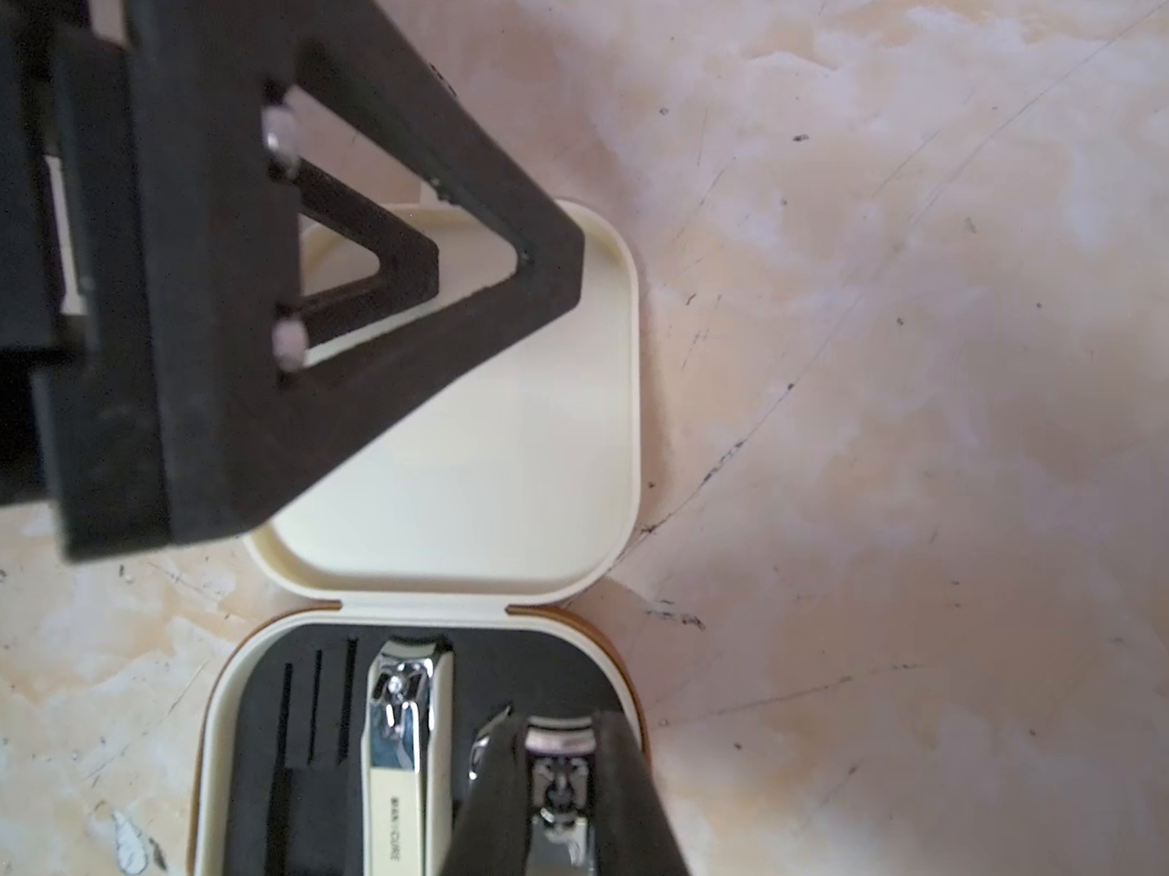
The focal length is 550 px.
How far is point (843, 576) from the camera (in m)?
0.15
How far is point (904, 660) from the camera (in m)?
0.14
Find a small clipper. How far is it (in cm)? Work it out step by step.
Position in the image: (405, 747)
Edge pixels: (364, 797), (451, 797)
Size in the image = 451 - 364 = 87 px
Actual size ≈ 2.0 cm
Depth = focal length * actual size / size in the image = 550 * 2.0 / 87 = 12.6 cm
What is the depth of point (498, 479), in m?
0.16
